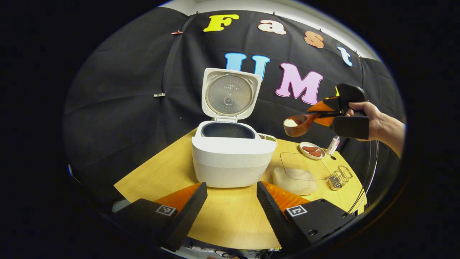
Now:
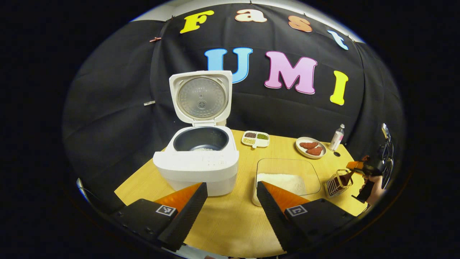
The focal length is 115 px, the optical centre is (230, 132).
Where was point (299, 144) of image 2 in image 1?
[302, 147]
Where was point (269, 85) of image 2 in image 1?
[279, 93]
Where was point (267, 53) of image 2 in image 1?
[282, 64]
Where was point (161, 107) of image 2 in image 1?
[170, 101]
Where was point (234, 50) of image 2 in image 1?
[253, 57]
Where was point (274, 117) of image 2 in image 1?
[280, 122]
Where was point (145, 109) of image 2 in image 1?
[153, 100]
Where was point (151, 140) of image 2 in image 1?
[154, 134]
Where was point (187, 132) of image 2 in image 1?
[212, 124]
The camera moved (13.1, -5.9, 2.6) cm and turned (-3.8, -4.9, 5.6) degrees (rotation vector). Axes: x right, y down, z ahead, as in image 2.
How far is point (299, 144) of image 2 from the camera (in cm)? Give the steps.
Match in image 1: (302, 147)
Lens distortion: too large to triangulate
Estimated depth ≈ 60.5 cm
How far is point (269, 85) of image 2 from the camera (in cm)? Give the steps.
Match in image 1: (279, 93)
Lens distortion: too large to triangulate
Estimated depth ≈ 63.8 cm
